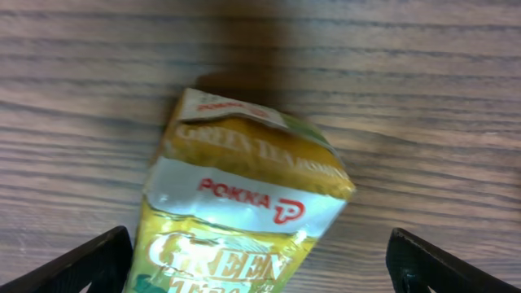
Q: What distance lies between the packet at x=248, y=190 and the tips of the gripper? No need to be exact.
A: About 4 centimeters.
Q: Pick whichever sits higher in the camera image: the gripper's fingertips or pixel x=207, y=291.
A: The gripper's fingertips.
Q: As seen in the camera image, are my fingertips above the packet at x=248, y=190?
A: No.
